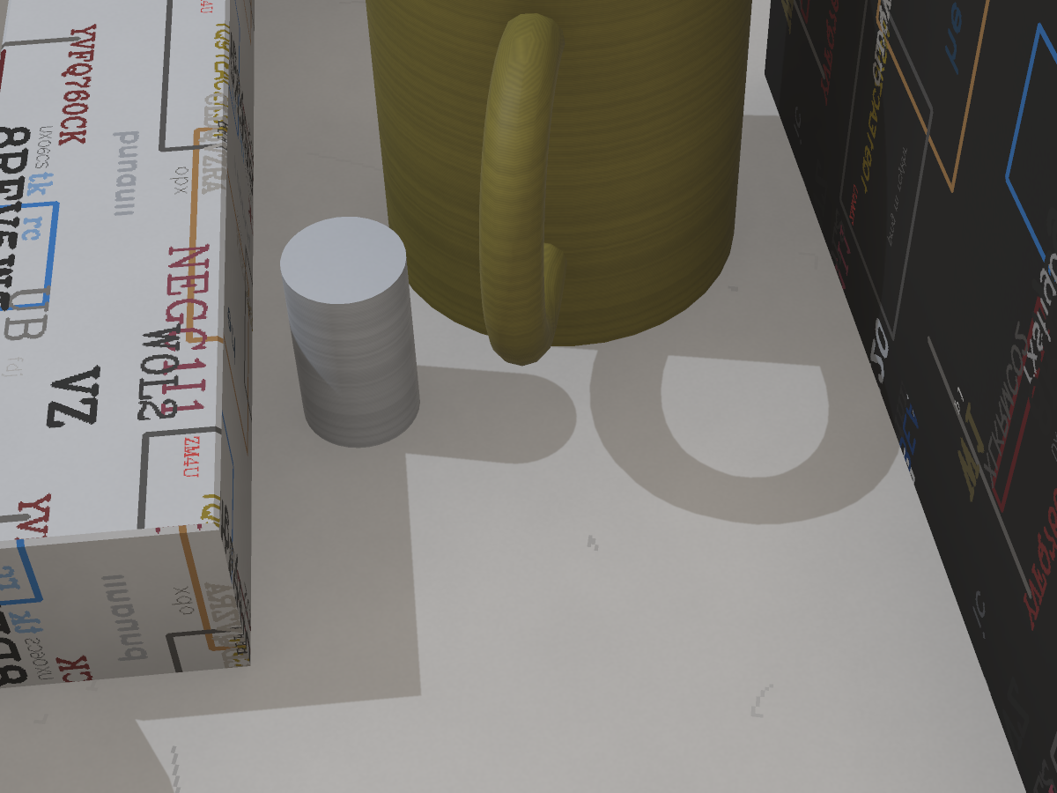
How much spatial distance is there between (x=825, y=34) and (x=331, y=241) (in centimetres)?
10.1

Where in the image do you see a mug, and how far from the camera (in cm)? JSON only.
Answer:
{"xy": [604, 166], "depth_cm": 32.4}

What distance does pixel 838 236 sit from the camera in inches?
14.25

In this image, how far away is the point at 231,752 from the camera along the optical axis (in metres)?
0.30

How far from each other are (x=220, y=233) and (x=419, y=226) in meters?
0.04

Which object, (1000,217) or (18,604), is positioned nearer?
(1000,217)

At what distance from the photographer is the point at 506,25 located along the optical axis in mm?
303

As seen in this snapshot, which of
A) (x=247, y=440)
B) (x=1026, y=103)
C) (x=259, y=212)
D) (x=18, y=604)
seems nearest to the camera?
(x=1026, y=103)

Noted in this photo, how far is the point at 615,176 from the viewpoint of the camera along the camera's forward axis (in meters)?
0.33

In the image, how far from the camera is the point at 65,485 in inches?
11.34

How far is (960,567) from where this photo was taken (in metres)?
0.31

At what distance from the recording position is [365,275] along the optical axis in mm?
318

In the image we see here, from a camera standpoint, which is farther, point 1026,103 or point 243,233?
point 243,233

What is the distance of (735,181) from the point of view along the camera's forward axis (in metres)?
0.36

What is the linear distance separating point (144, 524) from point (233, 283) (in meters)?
0.06

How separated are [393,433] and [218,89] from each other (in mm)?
71

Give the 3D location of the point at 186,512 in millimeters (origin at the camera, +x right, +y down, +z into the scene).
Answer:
(-51, 17, 284)

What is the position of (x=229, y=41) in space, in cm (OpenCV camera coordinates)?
(-5.6, -6.7, 36.1)
